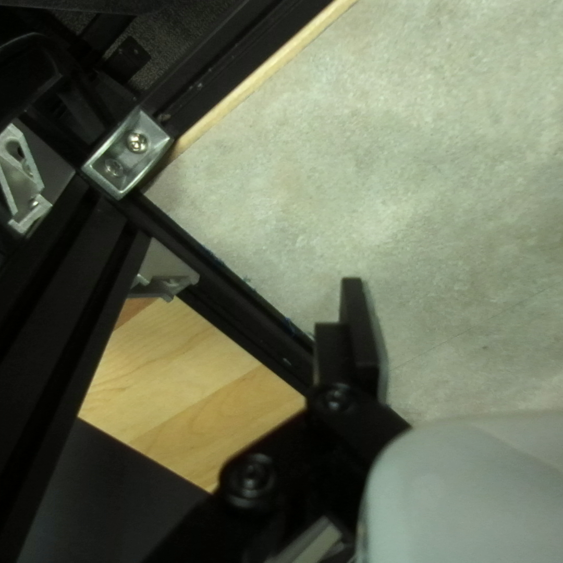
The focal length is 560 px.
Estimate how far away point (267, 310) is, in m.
0.283
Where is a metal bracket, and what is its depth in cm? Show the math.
Position in the image: (135, 145)
Opposite edges: (100, 185), (156, 123)
Apparent size = √((156 − 100)² + (185 − 123)²) = 84 px
Physical size ≈ 3.4 cm
Depth = focal length × physical size ÷ apparent size = 560 × 3.4 ÷ 84 = 22.7 cm
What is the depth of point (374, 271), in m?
0.276
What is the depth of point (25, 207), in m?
0.205
